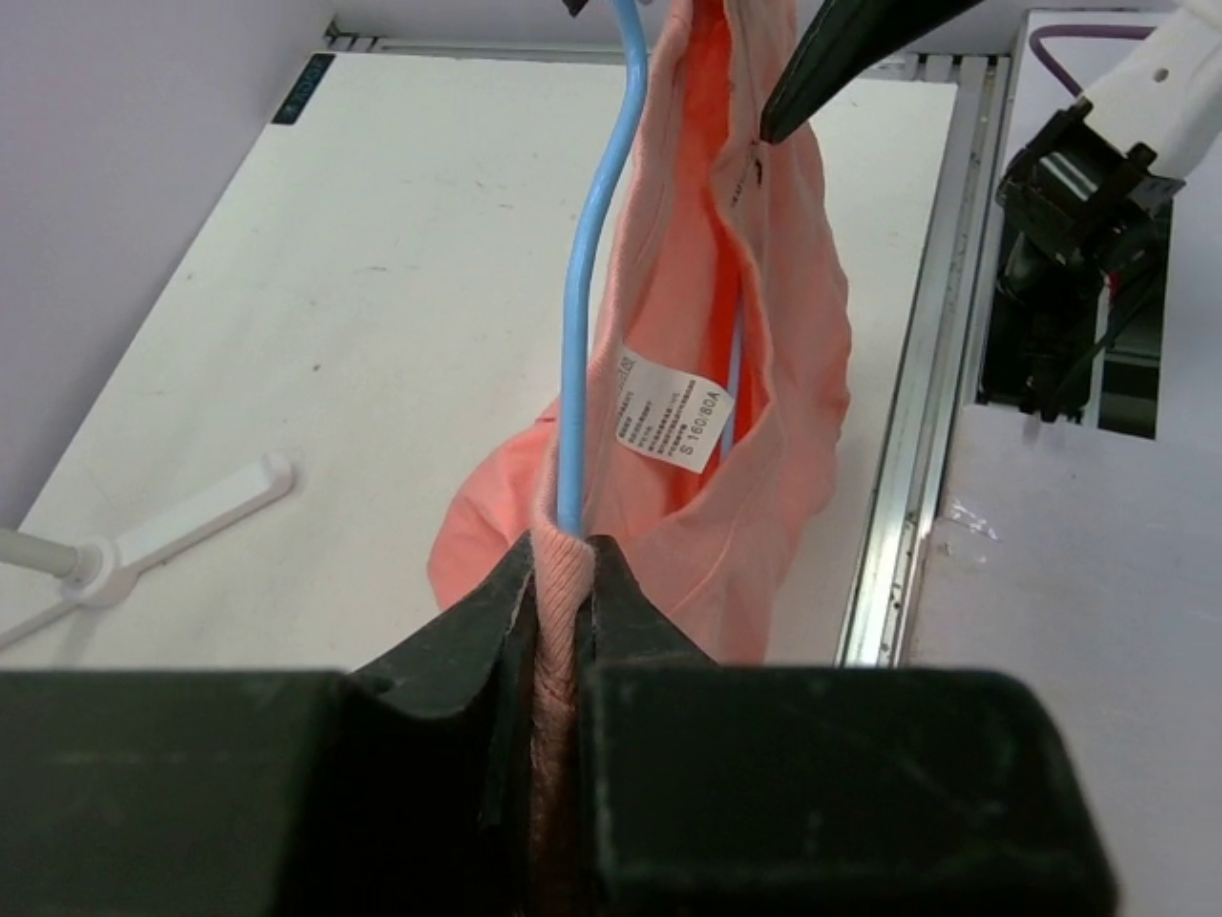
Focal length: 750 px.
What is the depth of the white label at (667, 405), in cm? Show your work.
Actual size ≈ 2.3 cm
Opposite edges: (649, 456), (680, 372)
Size in pixels = √((680 − 649)² + (456 − 372)²) = 90 px
Depth = focal length × actual size ÷ size in pixels = 750 × 2.3 ÷ 90 = 19.2 cm
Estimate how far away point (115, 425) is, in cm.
69.4
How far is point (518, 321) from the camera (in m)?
0.65
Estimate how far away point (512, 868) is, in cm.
8.4
